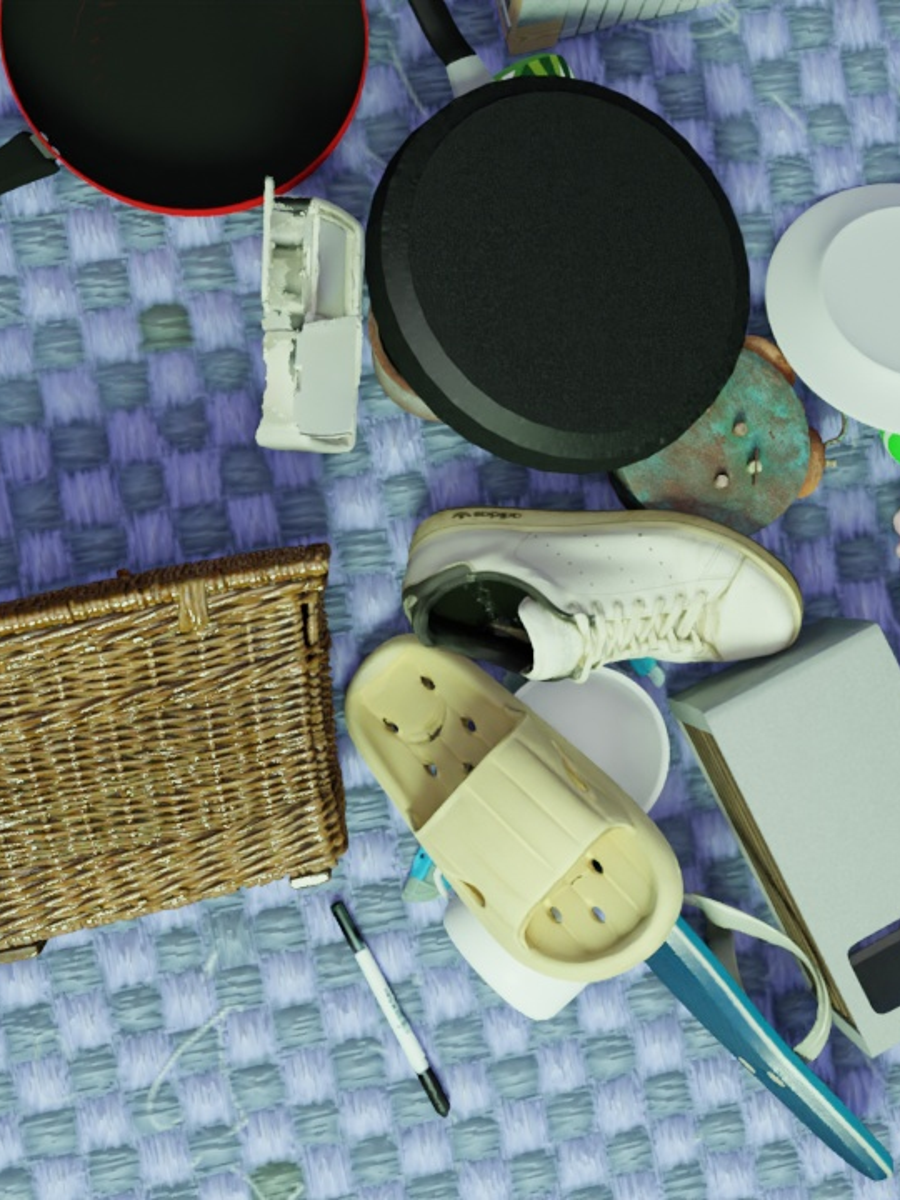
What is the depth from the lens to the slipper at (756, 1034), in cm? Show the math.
Opposite edges: (666, 940), (875, 1180)
Actual size across the view ≈ 19.5 cm
Size in the image = √((875 - 666)² + (1180 - 940)²) = 318 px
Focal length ≈ 1530 px
Distance = focal length · actual size / size in the image = 1530 · 19.5 / 318 = 93.8 cm
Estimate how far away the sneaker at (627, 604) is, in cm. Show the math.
Opposite edges: (402, 591), (802, 598)
Actual size across the view ≈ 23.5 cm
Size in the image = √((802 - 402)² + (598 - 591)²) = 400 px
Distance = focal length · actual size / size in the image = 1530 · 23.5 / 400 = 89.9 cm
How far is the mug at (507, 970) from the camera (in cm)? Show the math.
Opposite edges: (444, 908), (574, 998)
Actual size across the view ≈ 9.5 cm
Size in the image = √((574 - 444)² + (998 - 908)²) = 158 px
Distance = focal length · actual size / size in the image = 1530 · 9.5 / 158 = 92.0 cm
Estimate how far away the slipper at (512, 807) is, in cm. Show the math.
Opposite edges: (360, 664), (650, 954)
Actual size across the view ≈ 23.2 cm
Size in the image = √((650 - 360)² + (954 - 664)²) = 410 px
Distance = focal length · actual size / size in the image = 1530 · 23.2 / 410 = 86.6 cm
